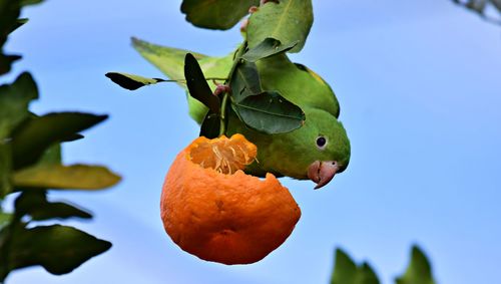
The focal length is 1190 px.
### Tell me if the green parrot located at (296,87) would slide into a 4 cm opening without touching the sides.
No.

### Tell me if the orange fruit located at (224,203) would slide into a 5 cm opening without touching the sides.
No.

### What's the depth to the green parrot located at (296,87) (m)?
0.724 m.

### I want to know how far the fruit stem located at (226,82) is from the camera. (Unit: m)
0.671 m.

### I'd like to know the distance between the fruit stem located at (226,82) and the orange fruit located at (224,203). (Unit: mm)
107 mm.

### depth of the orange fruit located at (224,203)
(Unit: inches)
23.0 in.

